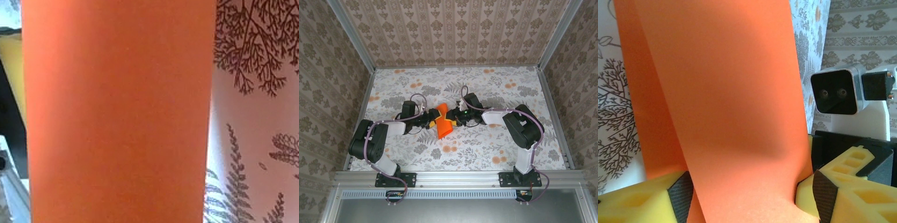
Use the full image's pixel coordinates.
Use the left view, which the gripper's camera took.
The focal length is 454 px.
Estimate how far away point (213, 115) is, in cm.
16.4
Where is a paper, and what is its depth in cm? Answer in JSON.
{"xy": [122, 36], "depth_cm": 6.1}
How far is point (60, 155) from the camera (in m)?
0.066
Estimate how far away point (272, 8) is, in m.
0.125
